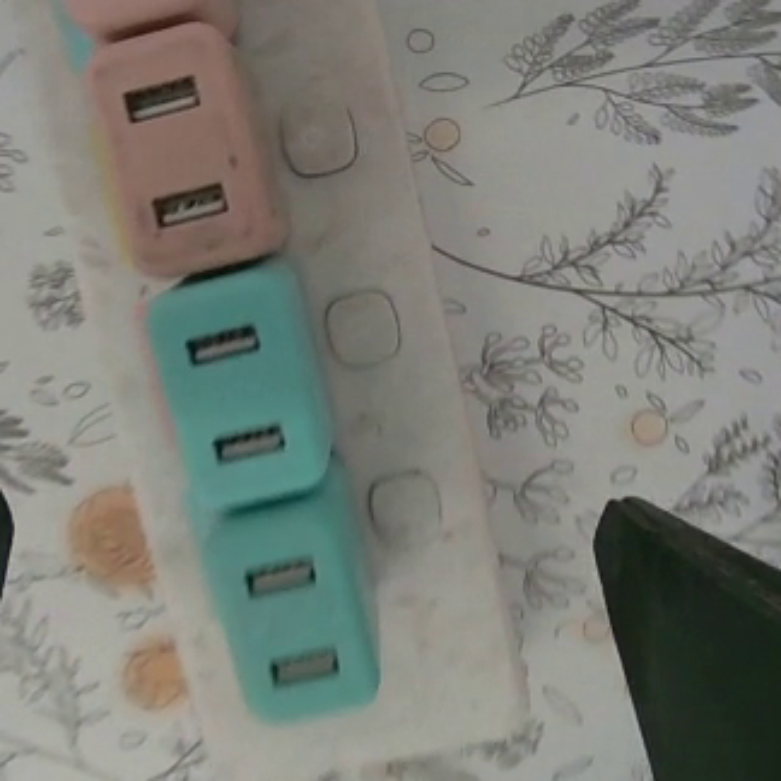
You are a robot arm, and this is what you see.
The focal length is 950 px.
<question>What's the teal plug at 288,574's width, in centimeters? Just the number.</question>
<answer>2.7</answer>
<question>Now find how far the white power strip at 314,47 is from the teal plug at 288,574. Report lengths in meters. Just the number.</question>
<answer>0.110</answer>
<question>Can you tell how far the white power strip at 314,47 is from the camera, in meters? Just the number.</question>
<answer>0.200</answer>
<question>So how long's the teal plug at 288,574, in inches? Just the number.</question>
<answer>1.6</answer>
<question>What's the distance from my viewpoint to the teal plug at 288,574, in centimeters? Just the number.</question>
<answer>17.1</answer>
